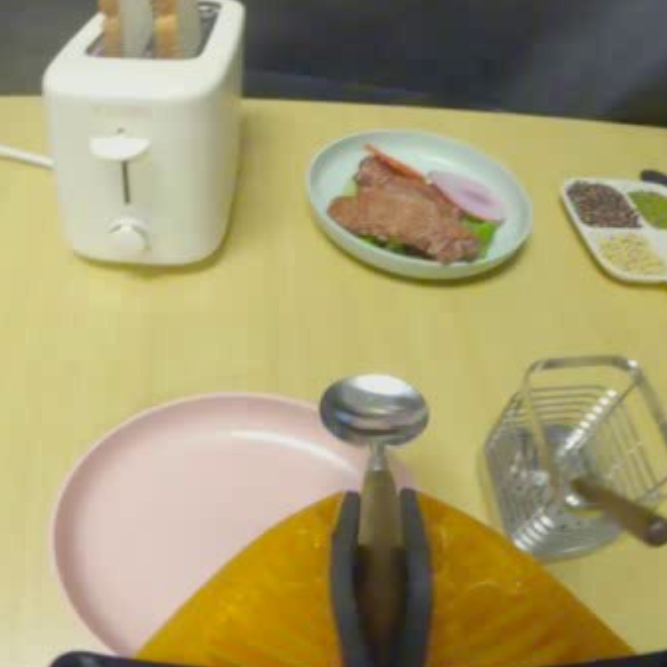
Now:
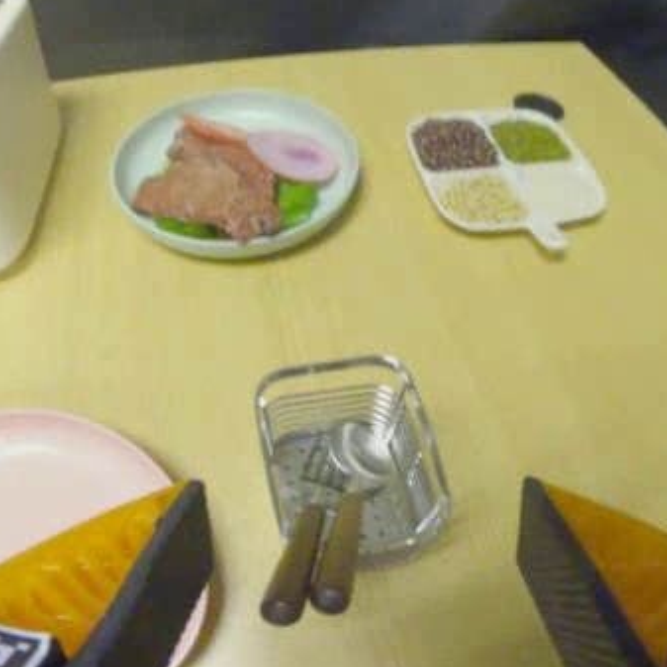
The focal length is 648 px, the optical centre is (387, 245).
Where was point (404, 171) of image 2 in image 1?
[562, 222]
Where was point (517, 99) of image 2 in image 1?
[644, 174]
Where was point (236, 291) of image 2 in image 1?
[429, 309]
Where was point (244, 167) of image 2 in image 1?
[436, 198]
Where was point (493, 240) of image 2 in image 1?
[641, 290]
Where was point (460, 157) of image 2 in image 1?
[608, 216]
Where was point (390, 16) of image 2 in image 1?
[530, 85]
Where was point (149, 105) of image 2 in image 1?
[329, 133]
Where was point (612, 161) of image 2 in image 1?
out of view
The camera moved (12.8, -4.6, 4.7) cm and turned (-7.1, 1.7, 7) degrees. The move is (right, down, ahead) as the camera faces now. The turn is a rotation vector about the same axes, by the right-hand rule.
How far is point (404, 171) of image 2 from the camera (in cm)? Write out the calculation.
In image 1: (562, 222)
Lens distortion: too large to triangulate
Depth by eye ≈ 57.3 cm
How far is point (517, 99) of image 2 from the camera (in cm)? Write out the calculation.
In image 1: (644, 174)
Lens distortion: too large to triangulate
Depth by eye ≈ 68.0 cm
